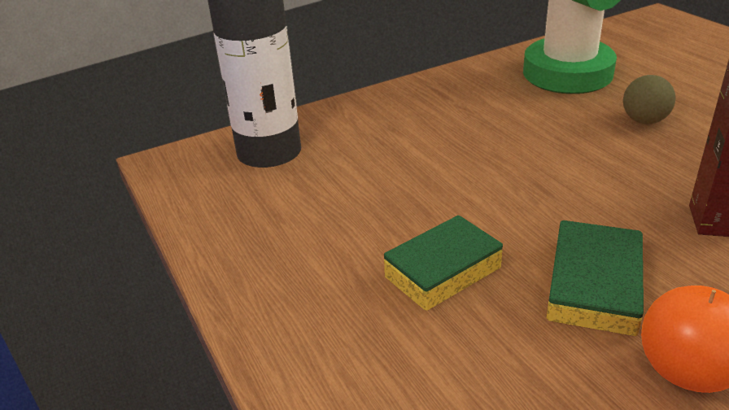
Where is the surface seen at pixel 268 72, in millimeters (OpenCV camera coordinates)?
(-99, -138, 708)

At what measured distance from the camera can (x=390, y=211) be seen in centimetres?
68.7

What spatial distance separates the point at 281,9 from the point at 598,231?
1.239 feet

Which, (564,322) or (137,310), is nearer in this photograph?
(564,322)

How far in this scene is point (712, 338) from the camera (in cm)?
44.7

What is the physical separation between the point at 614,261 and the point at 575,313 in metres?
0.07

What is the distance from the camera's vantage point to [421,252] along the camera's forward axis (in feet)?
1.93

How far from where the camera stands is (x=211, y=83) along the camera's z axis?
2.84 metres

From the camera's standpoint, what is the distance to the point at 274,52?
70.1cm

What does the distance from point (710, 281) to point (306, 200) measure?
1.265 ft

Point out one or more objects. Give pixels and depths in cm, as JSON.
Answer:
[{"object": "ball", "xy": [649, 99], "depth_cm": 76.7}, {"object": "sponge", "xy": [443, 261], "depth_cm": 57.6}]

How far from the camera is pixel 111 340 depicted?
5.411ft

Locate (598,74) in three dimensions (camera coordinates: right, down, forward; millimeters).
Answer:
(296, -165, 862)

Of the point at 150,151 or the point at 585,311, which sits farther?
the point at 150,151

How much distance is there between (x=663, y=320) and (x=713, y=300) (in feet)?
0.12

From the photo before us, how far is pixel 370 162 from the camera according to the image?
766 mm

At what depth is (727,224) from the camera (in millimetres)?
618
